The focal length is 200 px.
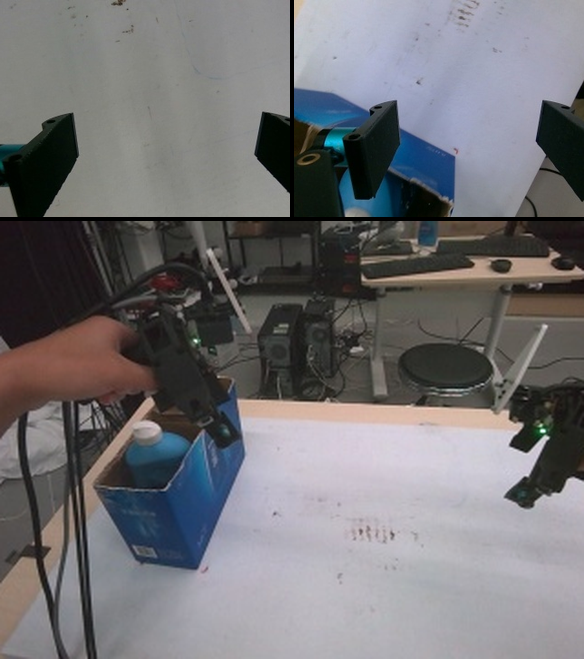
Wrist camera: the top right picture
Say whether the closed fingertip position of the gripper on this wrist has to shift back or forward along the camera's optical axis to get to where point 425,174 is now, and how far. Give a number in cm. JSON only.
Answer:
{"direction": "forward", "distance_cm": 9.2}

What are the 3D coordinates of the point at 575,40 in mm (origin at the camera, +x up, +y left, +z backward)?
(119, -237, -325)

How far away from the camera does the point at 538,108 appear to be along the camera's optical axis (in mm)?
332

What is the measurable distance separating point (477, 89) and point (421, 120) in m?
0.113

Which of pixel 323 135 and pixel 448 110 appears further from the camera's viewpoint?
pixel 448 110

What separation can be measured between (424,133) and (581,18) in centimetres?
34.1

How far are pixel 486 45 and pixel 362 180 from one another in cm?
31.6

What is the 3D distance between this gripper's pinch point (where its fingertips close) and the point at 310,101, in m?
0.217

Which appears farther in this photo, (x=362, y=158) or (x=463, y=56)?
(x=463, y=56)

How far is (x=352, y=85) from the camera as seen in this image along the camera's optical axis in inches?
14.09

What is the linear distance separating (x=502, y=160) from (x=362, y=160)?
31.0cm

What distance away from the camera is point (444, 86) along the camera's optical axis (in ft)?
1.129

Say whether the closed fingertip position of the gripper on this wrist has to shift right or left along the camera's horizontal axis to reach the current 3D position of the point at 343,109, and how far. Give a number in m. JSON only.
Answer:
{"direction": "left", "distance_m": 0.149}

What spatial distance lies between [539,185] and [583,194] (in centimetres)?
111.8

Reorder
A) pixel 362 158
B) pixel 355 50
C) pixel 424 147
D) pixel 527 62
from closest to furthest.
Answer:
pixel 362 158 → pixel 424 147 → pixel 527 62 → pixel 355 50

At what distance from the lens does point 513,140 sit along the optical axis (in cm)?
33.7

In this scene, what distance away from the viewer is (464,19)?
33.9cm

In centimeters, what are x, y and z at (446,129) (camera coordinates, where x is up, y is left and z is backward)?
(-3.7, -1.4, -34.6)

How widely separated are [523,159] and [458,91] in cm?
16.6

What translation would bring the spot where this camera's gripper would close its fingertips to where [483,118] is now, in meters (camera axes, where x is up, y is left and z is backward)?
(-0.011, -0.060, -0.227)

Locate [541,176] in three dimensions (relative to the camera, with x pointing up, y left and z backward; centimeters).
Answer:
(-36.5, -54.8, -100.8)

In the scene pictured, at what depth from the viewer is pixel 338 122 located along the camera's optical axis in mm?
222

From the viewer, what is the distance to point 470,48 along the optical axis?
33.9 cm

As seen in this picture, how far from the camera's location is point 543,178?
1008mm

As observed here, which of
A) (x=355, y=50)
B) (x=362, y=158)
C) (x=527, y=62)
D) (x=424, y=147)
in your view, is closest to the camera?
(x=362, y=158)

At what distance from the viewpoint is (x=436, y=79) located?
34.5 cm

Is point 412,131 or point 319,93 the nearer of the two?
point 319,93
